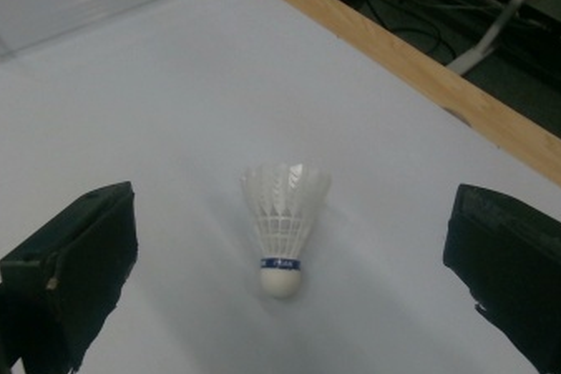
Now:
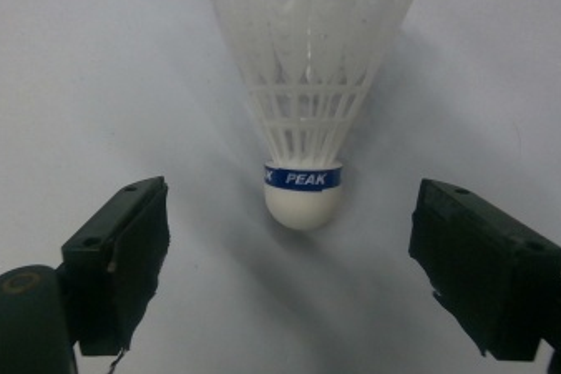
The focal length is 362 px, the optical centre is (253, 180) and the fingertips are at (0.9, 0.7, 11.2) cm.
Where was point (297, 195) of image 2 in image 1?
[278, 271]
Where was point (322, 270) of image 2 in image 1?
[289, 327]
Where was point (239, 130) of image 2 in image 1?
[246, 248]
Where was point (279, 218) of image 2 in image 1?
[266, 287]
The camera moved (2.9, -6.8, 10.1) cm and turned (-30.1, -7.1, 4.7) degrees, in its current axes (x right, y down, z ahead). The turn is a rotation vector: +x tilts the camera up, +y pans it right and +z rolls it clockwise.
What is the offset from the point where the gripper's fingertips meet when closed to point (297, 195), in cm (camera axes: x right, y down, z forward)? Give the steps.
In image 1: (278, 271)
Lens distortion: small
With the camera's turn undone = (278, 271) rotated by (30.1, 7.1, -4.7) degrees = (325, 72)
Parallax in y = 72 − 195 = -123 px
Pixels from centre = 72 − 180 = -108 px
Depth = (focal length × move down − pixels from centre × move ahead) ÷ parallax = (362 × (-6.8) − (-108) × 10.1) ÷ (-123) = (-2461.6 − (-1090.8)) ÷ (-123) = -1370.8 ÷ (-123) = 11.1 cm
Right of the camera = (x − centre x) × depth ÷ focal length = (297 − 253) × 11.1 ÷ 362 = 1.3 cm
Down from the camera = (y − centre y) × depth ÷ focal length = (195 − 180) × 11.1 ÷ 362 = 0.5 cm
Offset = (right, down, depth) − fingertips = (1.3, 0.5, 11.1) − (0.9, 0.7, 11.2) = (0.4, -0.2, -0.1) cm
Between the fingers? yes
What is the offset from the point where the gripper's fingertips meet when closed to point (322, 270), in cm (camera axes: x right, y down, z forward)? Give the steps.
In image 1: (289, 327)
Lens distortion: small
With the camera's turn undone = (289, 327) rotated by (30.1, 7.1, -4.7) degrees = (336, 125)
Parallax in y = 125 − 270 = -145 px
Pixels from centre = 125 − 180 = -55 px
Depth = (focal length × move down − pixels from centre × move ahead) ÷ parallax = (362 × (-6.8) − (-55) × 10.1) ÷ (-145) = (-2461.6 − (-555.5)) ÷ (-145) = -1906.1 ÷ (-145) = 13.1 cm
Right of the camera = (x − centre x) × depth ÷ focal length = (322 − 253) × 13.1 ÷ 362 = 2.5 cm
Down from the camera = (y − centre y) × depth ÷ focal length = (270 − 180) × 13.1 ÷ 362 = 3.3 cm
Offset = (right, down, depth) − fingertips = (2.5, 3.3, 13.1) − (0.9, 0.7, 11.2) = (1.6, 2.6, 1.9) cm
Between the fingers? no
